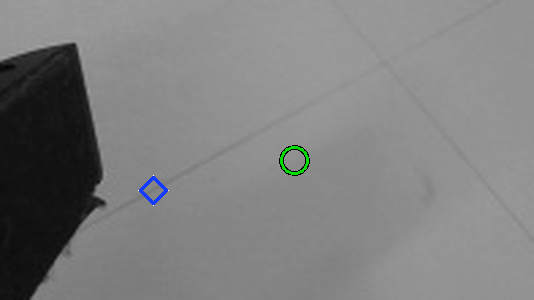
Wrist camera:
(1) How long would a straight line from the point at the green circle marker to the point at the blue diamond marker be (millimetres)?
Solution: 45mm
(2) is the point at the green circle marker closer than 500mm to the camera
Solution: yes
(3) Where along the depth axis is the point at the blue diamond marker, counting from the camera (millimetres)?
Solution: 188mm
